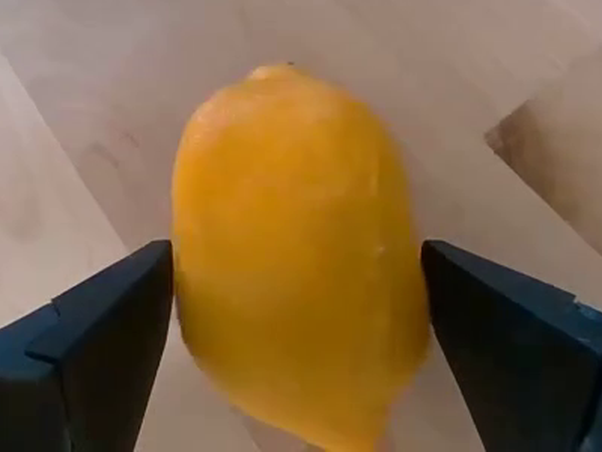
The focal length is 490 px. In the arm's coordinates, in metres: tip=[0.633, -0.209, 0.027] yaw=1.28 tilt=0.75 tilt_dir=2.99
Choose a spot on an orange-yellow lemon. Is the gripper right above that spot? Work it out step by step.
Orange-yellow lemon: pixel (297, 256)
Where the gripper would land: (301, 270)
Gap right in the picture ≈ 0.000 m
Gap up in the picture ≈ -0.004 m
Picture right, in the arm's axes = (cos(yaw), sin(yaw)) = (cos(1.28), sin(1.28)) = (0.287, 0.958)
Picture up, in the arm's axes = (-sin(yaw), cos(yaw)) = (-0.958, 0.287)
Move = gap right * picture right + gap up * picture up = 0.000 * (0.287, 0.958) + (-0.004) * (-0.958, 0.287) = (0.004, -0.001) m
Target = tip + move = (0.633, -0.209) + (0.004, -0.001) = (0.637, -0.210) m
Distance to move = sqrt(0.004^2 + (-0.001)^2) = 0.004 m
Lined up (within 0.02 m)? 0.004 < 0.02, so yes
